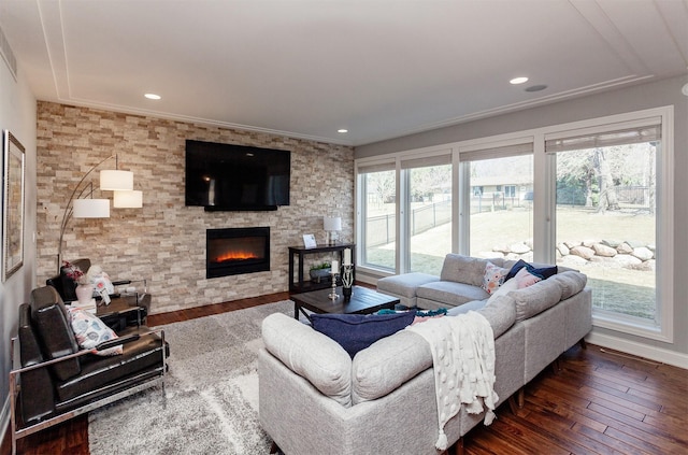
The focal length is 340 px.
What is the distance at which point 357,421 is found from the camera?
1428mm

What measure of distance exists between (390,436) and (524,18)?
260 centimetres

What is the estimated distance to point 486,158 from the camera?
4688mm

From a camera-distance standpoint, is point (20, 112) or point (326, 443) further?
point (20, 112)

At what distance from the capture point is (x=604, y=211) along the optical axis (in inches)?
148

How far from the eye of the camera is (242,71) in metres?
3.12

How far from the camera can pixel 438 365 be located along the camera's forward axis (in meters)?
1.74

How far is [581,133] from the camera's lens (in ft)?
12.4

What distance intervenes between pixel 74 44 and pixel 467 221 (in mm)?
4740

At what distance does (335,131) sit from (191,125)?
2.16 meters

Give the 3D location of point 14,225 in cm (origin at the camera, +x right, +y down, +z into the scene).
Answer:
(-262, -2, 272)

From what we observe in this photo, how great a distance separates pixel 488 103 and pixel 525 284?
2173 mm

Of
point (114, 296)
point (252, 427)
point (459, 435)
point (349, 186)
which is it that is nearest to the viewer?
point (459, 435)

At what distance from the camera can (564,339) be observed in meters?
2.99

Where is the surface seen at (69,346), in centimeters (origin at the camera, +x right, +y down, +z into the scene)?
(-170, 74, 211)

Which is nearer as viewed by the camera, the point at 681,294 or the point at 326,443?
the point at 326,443

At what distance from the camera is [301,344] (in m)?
1.69

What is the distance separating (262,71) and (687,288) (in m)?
4.41

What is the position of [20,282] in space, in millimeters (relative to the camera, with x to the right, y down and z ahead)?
(-2926, 497, 3094)

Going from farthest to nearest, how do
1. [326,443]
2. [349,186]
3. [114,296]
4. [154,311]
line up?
[349,186], [154,311], [114,296], [326,443]

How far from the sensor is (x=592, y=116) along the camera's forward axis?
3.68 metres

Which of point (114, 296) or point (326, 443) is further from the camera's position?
point (114, 296)

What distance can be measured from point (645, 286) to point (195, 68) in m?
4.91
